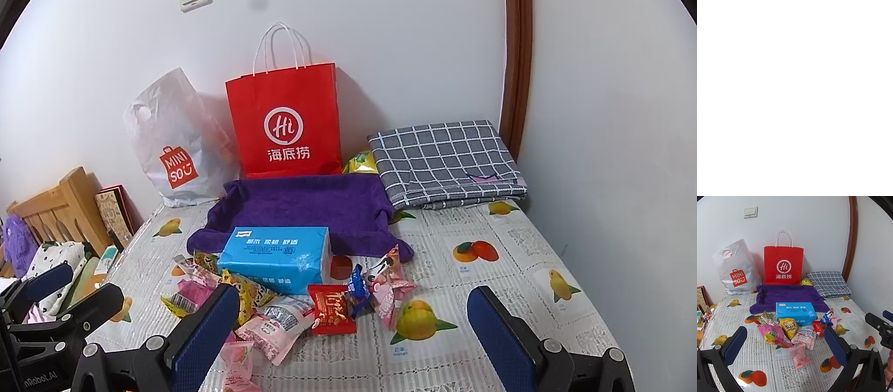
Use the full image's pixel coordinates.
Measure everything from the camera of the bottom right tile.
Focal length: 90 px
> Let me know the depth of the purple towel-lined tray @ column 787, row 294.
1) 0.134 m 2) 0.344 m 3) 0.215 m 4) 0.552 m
4
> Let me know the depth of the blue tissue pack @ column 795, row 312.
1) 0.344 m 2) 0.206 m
1
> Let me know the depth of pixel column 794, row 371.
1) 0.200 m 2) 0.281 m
1
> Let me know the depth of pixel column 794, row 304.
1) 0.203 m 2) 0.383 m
2
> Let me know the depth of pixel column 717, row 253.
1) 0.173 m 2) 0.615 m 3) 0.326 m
3
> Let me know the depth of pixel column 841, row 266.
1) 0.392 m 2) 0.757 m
2
